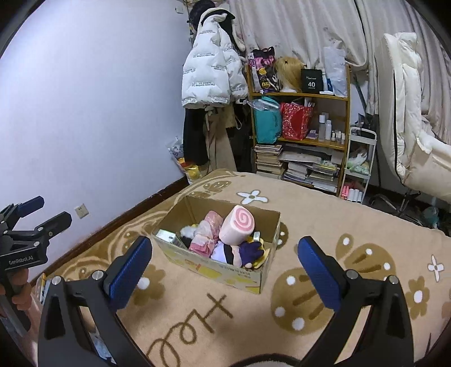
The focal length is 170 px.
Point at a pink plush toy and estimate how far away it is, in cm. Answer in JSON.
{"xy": [238, 224], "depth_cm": 32.1}
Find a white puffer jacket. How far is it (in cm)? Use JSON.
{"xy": [213, 79], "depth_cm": 88.3}
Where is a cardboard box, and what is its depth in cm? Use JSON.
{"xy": [190, 211], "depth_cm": 46.8}
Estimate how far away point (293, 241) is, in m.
0.407
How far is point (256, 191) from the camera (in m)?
0.628
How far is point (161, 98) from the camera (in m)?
1.209
